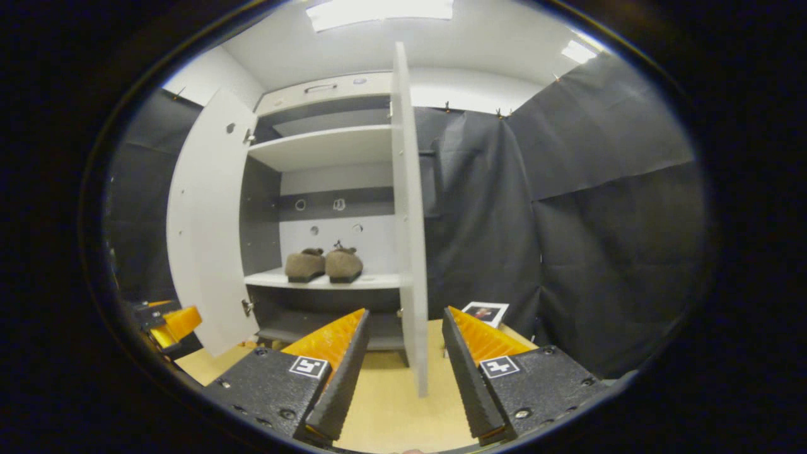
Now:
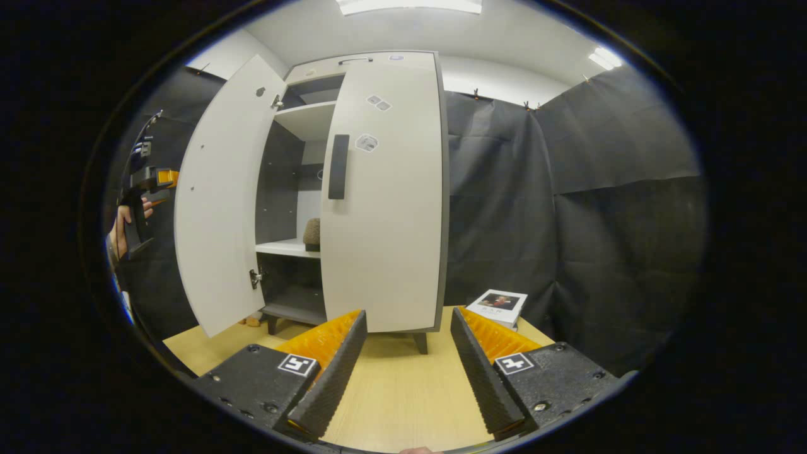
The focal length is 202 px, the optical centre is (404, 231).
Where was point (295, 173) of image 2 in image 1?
[274, 205]
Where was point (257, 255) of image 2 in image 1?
[246, 286]
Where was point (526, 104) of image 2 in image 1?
[498, 112]
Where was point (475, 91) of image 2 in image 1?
[446, 103]
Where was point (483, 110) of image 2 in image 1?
[455, 123]
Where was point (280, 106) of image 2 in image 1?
[252, 140]
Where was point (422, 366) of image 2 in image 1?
[408, 379]
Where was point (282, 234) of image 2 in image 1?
[268, 264]
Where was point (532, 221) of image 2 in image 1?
[511, 230]
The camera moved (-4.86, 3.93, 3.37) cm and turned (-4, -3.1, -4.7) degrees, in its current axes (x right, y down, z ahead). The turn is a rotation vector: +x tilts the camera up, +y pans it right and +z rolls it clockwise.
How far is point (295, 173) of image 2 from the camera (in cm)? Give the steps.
In image 1: (274, 205)
Lens distortion: too large to triangulate
Estimated depth: about 65.1 cm
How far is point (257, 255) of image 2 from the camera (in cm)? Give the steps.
In image 1: (246, 286)
Lens distortion: too large to triangulate
Estimated depth: about 45.1 cm
